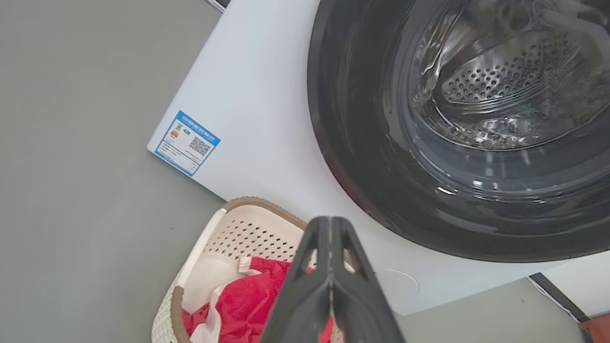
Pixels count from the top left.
Of the surface at (295, 157) and the surface at (530, 297), which has the smaller depth?
A. the surface at (295, 157) B. the surface at (530, 297)
Answer: A
Of the surface at (383, 197) and the surface at (256, 246), which has the smaller depth?
A. the surface at (256, 246) B. the surface at (383, 197)
Answer: B
The surface at (295, 157) to the surface at (168, 264), how far?
A. 25 centimetres B. 42 centimetres
Answer: A
Say how far the surface at (163, 258) is from the surface at (256, 246).
A. 7 centimetres B. 14 centimetres
Answer: B
Estimate the real-world distance between the surface at (530, 297) and the surface at (241, 290).
A. 130 centimetres B. 64 centimetres
Answer: A
20 centimetres: is the surface at (163, 258) farther than that from the camera?
A. Yes B. No
Answer: A
